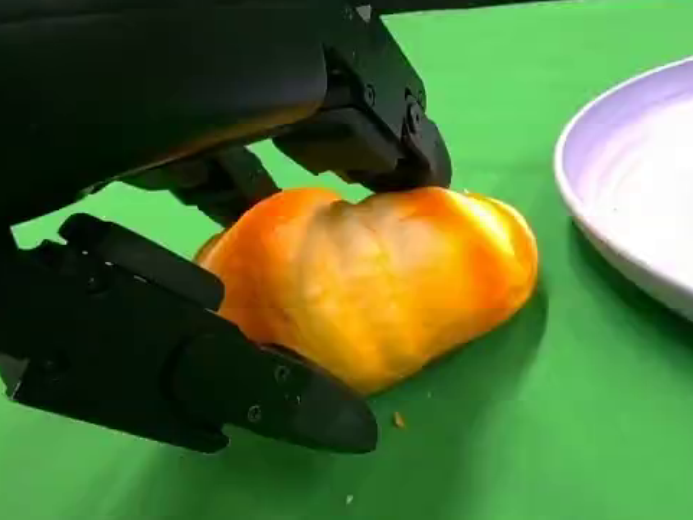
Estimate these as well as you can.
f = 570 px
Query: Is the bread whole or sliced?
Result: Whole, not sliced
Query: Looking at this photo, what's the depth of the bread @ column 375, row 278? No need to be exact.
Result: 0.14 m
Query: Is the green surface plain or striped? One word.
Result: Plain
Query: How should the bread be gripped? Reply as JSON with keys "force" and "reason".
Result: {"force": "gentle", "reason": "it is soft and could be crushed"}
